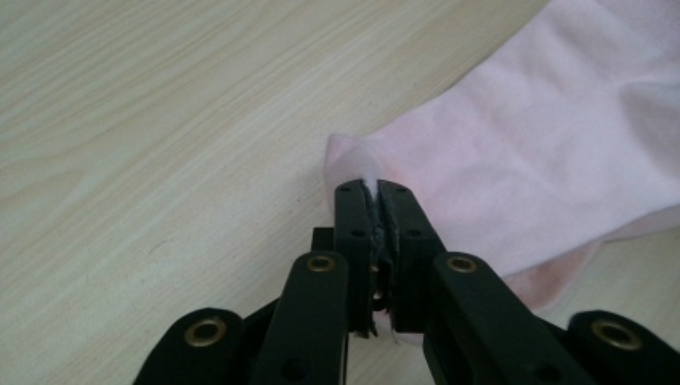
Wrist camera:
The camera sees point <140, 162> at a depth of 0.175 metres.
Given point <398, 361> and point <206, 158>, the farther one from the lens is point <206, 158>.
In this image, the depth of point <29, 268> is roughly 0.155 metres.
